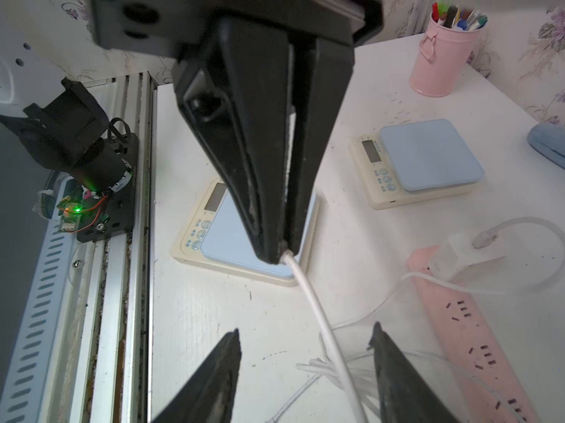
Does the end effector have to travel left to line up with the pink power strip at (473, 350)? No.
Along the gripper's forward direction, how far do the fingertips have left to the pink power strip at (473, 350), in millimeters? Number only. 94
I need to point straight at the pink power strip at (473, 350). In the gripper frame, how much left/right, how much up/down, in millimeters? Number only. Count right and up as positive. 171, -137
